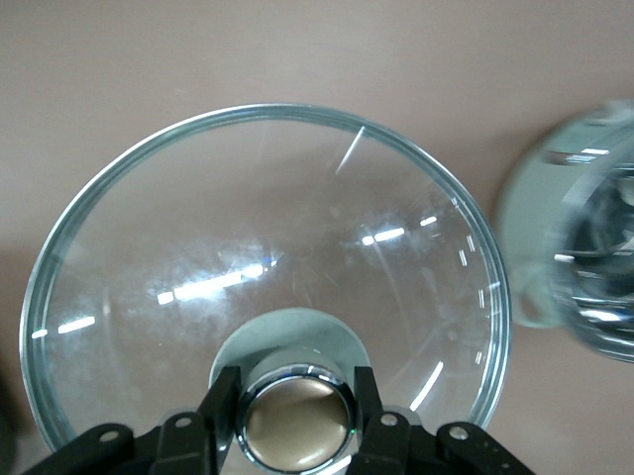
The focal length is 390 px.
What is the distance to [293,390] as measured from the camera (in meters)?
0.139

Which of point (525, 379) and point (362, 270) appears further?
point (525, 379)

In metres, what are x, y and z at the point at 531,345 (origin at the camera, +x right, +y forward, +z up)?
(0.295, 0.532, -0.145)

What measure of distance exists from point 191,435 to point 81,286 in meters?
0.148

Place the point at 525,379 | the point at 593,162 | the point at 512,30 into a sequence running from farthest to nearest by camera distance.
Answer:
1. the point at 525,379
2. the point at 512,30
3. the point at 593,162

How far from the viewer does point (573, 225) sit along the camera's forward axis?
0.346 m

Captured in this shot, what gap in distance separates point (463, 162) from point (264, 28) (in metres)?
0.272

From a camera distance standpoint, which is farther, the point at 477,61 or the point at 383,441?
the point at 477,61

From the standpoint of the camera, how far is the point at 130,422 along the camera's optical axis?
0.235 m

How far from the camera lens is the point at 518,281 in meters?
0.390

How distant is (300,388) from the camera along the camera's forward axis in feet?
0.458

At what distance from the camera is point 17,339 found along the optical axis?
559 mm

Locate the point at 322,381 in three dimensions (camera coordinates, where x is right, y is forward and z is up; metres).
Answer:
(0.001, 0.141, -0.051)

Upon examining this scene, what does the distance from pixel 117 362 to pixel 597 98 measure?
1.737 ft

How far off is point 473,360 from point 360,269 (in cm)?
19.7

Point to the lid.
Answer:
(257, 257)

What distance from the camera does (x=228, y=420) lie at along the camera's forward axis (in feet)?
0.454

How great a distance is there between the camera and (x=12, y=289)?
53.2 cm
